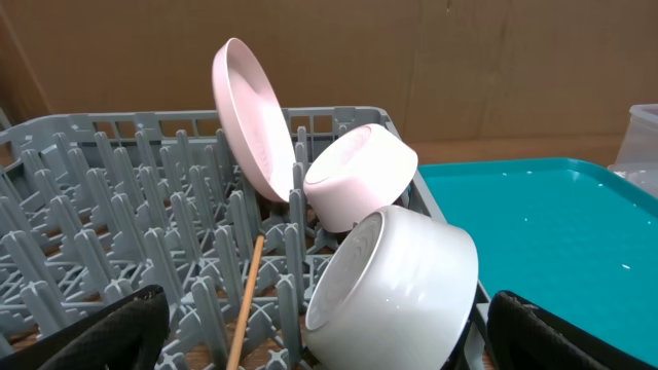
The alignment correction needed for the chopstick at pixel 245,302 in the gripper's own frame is 6.8 centimetres left and 12.8 centimetres down.
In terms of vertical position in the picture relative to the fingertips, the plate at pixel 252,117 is further up.
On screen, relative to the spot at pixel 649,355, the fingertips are higher.
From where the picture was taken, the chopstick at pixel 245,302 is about 26.6 centimetres away.
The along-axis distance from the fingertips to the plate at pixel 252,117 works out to 32.5 centimetres.
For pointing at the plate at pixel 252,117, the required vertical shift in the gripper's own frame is down.
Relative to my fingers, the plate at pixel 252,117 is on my left.
